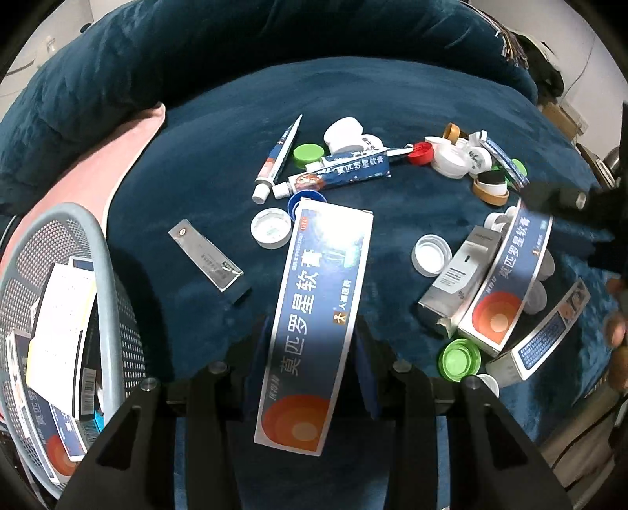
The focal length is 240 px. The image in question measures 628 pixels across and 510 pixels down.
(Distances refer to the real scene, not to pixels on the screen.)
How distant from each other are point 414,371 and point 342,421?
0.08m

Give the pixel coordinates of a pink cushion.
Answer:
(98, 173)

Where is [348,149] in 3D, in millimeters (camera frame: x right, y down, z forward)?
(32, -101, 200)

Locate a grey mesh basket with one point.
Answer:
(104,271)

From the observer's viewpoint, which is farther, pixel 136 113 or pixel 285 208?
pixel 136 113

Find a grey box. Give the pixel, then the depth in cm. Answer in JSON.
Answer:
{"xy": [459, 283], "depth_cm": 13.8}

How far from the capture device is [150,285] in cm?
16.8

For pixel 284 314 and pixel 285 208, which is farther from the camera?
pixel 285 208

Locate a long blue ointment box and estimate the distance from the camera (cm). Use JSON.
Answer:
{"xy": [314, 314], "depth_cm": 10.0}

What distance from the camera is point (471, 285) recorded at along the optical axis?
0.438ft

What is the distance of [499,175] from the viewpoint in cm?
16.8

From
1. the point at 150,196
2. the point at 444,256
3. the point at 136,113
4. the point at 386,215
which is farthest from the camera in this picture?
the point at 136,113

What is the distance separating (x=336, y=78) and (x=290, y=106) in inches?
5.43

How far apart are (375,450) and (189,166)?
0.31 metres

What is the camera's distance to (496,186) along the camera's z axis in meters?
0.17

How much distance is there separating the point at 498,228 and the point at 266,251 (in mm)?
199

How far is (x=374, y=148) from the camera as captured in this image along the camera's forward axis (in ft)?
0.71

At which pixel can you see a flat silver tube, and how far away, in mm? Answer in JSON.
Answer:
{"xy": [204, 255], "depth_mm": 154}

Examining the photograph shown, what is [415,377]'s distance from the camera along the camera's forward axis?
71 millimetres

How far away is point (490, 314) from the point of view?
12.0 centimetres

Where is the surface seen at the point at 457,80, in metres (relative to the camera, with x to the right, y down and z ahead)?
(0.346, -0.435, 0.377)

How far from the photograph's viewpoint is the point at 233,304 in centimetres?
16.2
